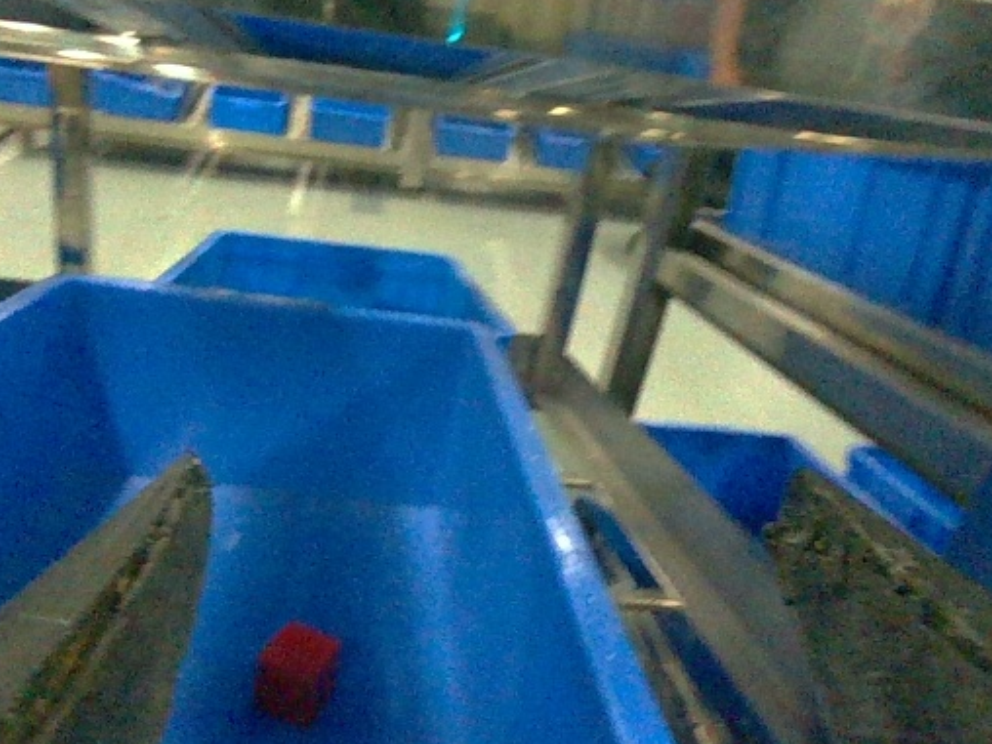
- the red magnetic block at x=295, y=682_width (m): 0.05
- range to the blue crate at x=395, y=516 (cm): 65
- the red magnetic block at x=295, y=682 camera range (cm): 42
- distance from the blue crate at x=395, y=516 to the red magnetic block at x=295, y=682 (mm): 238
